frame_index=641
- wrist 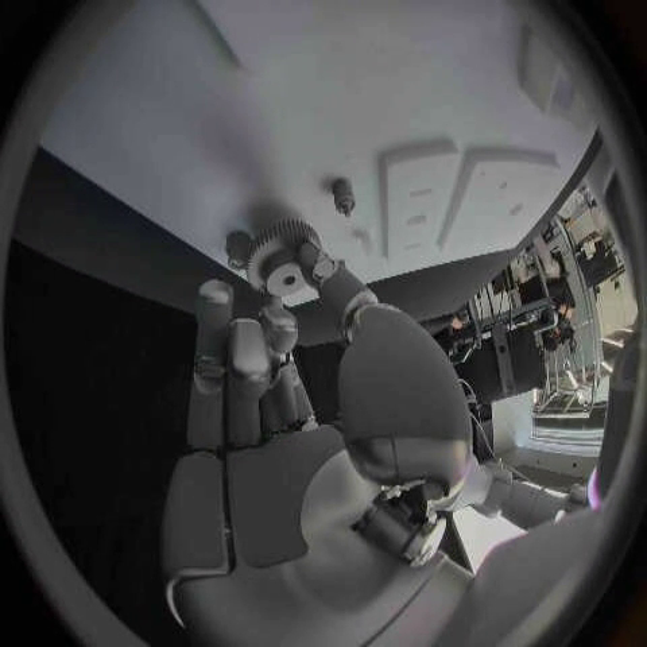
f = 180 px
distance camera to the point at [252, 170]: 8.9 centimetres.
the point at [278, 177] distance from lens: 9.7 centimetres.
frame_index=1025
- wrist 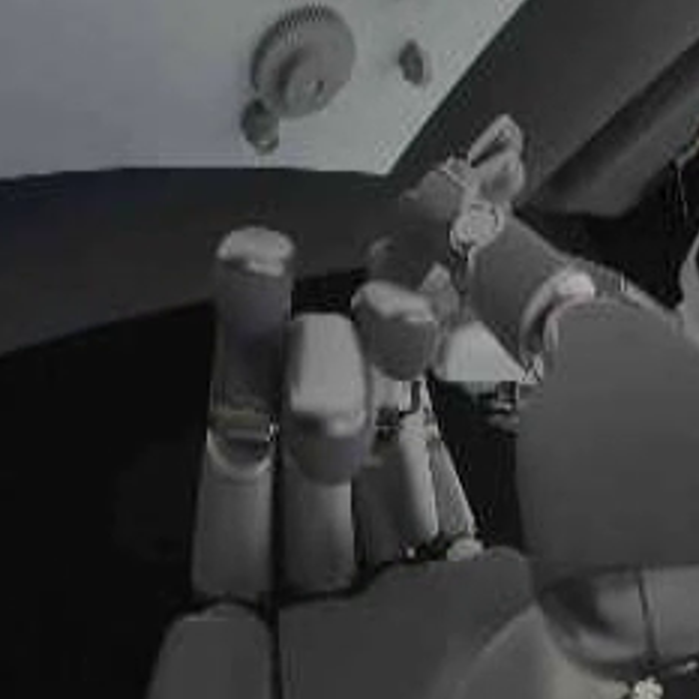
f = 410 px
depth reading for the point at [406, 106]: 30.2 centimetres.
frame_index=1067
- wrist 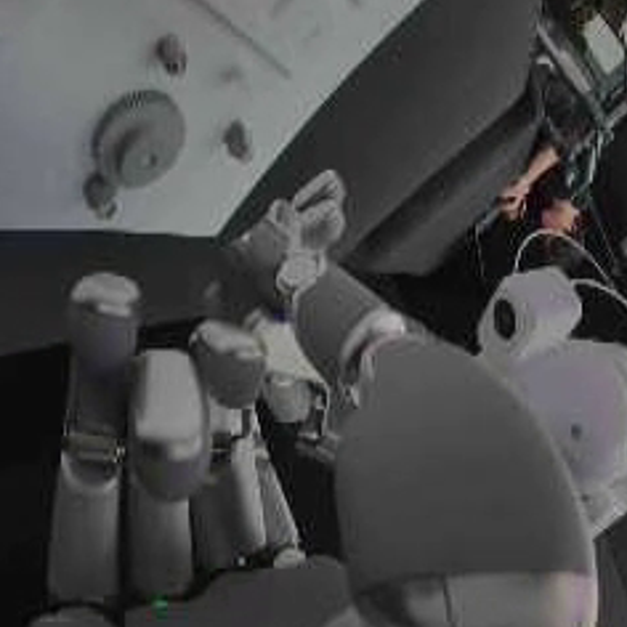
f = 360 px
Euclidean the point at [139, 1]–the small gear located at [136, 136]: 6.6 centimetres.
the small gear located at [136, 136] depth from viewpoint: 19.0 centimetres.
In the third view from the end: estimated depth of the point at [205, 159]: 7.4 centimetres.
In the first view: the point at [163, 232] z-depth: 11.1 centimetres.
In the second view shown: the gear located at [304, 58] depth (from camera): 19.8 centimetres.
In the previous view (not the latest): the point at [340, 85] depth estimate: 22.3 centimetres.
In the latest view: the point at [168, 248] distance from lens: 34.0 centimetres.
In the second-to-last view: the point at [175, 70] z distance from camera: 18.2 centimetres.
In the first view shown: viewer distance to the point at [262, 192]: 10.4 centimetres.
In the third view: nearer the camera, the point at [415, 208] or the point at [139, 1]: The point at [139, 1].
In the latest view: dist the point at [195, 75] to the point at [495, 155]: 94.0 centimetres.
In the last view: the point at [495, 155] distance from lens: 90.1 centimetres.
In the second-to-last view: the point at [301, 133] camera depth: 27.1 centimetres.
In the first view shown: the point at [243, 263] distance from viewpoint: 13.8 centimetres.
